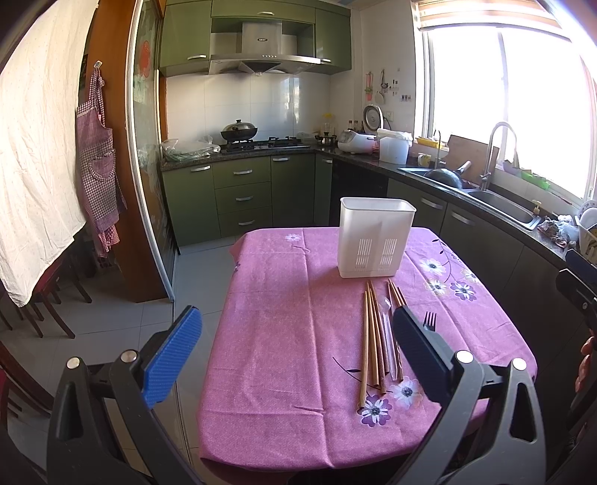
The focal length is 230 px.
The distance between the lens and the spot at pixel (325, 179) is 1.83 metres.
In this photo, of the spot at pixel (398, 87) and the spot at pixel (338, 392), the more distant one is the spot at pixel (398, 87).
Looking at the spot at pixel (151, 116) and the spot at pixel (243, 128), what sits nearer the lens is the spot at pixel (151, 116).
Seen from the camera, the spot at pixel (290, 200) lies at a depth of 2.00 metres.
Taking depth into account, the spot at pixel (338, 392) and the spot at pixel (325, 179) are 1.74 metres apart.
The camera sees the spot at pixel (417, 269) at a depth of 0.49 metres.
